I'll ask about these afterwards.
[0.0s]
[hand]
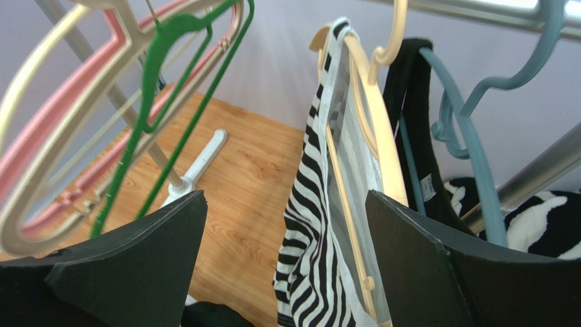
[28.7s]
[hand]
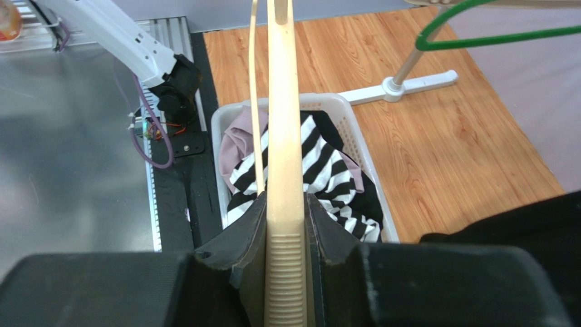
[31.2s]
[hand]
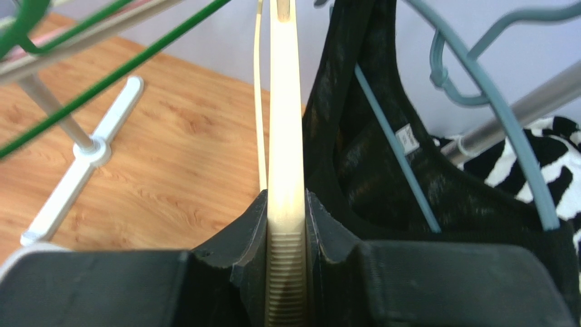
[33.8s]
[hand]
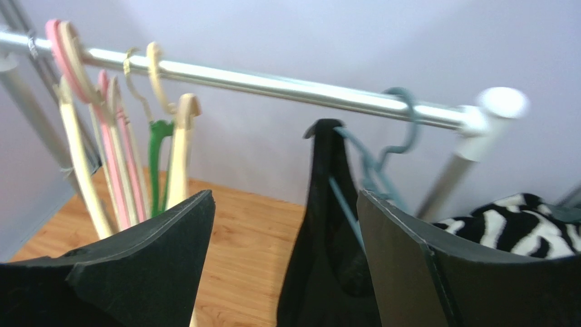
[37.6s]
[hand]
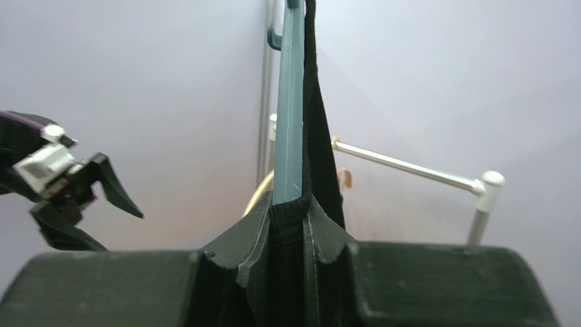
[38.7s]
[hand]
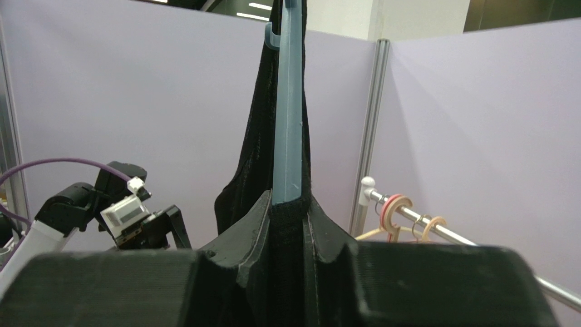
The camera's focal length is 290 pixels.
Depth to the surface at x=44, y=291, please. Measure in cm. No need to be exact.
3 cm
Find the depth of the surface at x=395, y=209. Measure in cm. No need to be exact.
60 cm
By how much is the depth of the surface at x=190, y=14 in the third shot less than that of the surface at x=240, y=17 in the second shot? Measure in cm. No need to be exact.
22 cm
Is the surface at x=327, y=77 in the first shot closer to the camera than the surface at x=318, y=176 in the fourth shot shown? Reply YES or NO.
YES
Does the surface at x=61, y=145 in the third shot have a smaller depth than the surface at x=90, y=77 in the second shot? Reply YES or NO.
YES
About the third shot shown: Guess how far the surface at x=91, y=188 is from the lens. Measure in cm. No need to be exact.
55 cm
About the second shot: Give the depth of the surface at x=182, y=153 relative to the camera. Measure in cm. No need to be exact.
59 cm
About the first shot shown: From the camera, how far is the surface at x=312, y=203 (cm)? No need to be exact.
40 cm
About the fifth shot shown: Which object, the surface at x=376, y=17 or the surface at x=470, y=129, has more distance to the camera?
The surface at x=376, y=17
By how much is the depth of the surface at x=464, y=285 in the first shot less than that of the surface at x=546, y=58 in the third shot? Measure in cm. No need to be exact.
38 cm
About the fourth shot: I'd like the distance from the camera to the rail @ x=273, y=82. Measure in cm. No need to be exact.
25 cm
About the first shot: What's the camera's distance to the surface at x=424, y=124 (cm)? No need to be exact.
27 cm
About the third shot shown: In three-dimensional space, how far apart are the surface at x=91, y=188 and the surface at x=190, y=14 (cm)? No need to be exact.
39 cm
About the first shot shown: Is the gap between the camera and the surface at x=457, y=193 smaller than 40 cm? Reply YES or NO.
NO
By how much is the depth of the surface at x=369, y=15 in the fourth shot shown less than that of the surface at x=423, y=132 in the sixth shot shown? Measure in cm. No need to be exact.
41 cm
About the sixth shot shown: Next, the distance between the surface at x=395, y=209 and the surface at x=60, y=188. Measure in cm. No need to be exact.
84 cm
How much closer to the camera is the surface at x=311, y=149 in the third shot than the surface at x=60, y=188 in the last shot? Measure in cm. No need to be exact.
37 cm
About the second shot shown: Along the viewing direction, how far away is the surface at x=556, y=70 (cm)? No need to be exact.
62 cm
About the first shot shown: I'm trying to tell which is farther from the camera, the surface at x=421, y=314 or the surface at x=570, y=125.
The surface at x=570, y=125
